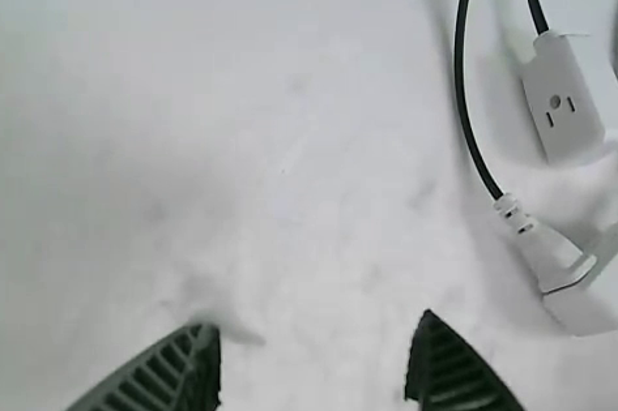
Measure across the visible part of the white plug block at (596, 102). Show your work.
True size ≈ 4.3 cm
Edges: (573, 35), (613, 151)
Apparent size = √((613 − 573)² + (151 − 35)²) = 123 px
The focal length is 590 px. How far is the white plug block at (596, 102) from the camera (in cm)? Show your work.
Distance = focal length × true size ÷ apparent size = 590 × 4.3 ÷ 123 = 20.6 cm
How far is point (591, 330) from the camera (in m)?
0.190
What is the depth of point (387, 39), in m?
0.212
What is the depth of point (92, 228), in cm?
17.1
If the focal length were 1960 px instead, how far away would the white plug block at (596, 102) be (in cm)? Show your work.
Distance = focal length × true size ÷ apparent size = 1960 × 4.3 ÷ 123 = 68.5 cm
